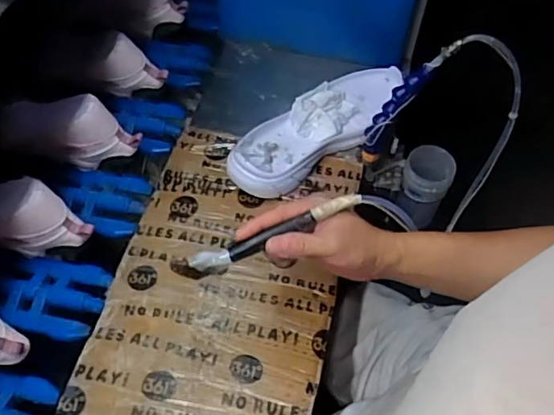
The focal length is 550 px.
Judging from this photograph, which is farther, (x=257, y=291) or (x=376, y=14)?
(x=376, y=14)

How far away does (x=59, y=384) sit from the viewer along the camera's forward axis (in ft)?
1.98

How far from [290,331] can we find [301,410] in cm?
8.4

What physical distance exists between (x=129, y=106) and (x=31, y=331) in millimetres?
351

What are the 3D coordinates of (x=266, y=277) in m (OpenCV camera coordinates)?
(-0.011, 0.080, 0.632)

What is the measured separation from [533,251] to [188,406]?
0.36 meters

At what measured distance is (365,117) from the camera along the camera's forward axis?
76.2 centimetres

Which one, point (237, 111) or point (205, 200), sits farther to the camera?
point (237, 111)

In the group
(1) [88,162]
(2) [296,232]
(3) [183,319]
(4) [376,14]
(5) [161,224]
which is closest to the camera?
(2) [296,232]

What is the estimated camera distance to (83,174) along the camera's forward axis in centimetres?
75.6

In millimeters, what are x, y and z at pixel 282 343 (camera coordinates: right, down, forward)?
(6, 147, 592)

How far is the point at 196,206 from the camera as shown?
0.69m

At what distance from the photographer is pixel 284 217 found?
0.51 meters

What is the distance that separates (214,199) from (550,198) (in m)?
0.94

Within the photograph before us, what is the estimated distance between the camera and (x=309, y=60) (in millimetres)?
866

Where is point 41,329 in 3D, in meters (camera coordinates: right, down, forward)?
(-0.270, 0.140, 0.641)

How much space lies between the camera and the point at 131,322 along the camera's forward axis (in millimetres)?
601

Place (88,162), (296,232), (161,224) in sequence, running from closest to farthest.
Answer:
(296,232) < (161,224) < (88,162)

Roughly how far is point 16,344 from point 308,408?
308 millimetres

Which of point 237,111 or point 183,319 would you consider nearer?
point 183,319

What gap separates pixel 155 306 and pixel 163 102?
352 millimetres

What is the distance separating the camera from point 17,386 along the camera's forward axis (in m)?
0.60

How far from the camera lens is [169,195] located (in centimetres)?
69.5
